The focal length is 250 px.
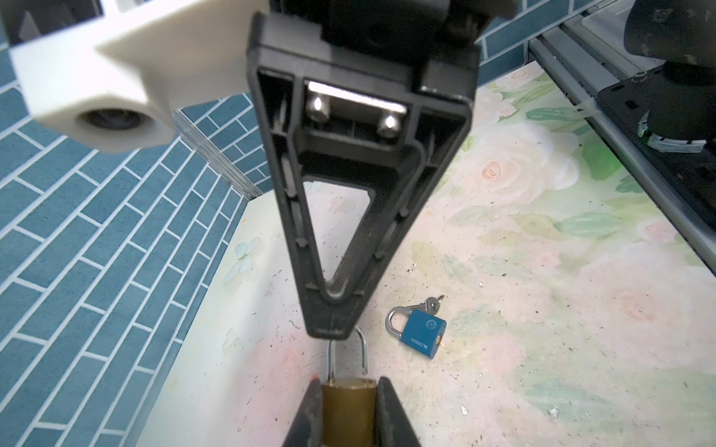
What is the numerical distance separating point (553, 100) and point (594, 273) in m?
0.26

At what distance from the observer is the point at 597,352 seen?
193 millimetres

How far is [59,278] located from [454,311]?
0.60 m

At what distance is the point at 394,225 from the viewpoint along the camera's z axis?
8.4 cm

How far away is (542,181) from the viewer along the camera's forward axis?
29.3cm

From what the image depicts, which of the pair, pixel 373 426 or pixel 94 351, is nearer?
pixel 373 426

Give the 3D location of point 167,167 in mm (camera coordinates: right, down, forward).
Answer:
(-426, -169, 592)

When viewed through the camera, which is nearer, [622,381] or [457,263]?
[622,381]

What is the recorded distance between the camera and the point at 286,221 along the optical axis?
7.9cm

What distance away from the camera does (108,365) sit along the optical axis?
434 mm

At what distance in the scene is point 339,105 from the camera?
0.07 m

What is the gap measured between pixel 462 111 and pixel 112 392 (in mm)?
630

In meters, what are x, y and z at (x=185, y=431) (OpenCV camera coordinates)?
(-0.244, 0.262, 0.377)

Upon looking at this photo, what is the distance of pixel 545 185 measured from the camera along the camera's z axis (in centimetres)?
28.8

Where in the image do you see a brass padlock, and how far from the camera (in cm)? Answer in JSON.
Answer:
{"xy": [349, 414], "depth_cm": 8.5}

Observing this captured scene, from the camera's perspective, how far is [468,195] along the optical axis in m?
0.34

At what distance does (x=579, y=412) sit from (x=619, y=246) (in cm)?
14.0

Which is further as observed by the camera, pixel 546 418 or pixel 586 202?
pixel 586 202
